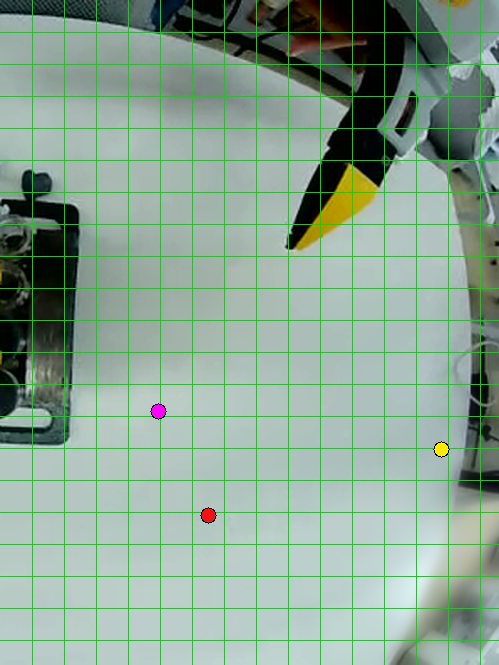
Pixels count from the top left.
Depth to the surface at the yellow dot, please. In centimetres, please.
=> 40.1cm
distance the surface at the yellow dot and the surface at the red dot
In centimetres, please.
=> 33.4cm
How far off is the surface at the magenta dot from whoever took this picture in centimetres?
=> 20.8cm
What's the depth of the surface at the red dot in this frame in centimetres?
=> 22.3cm
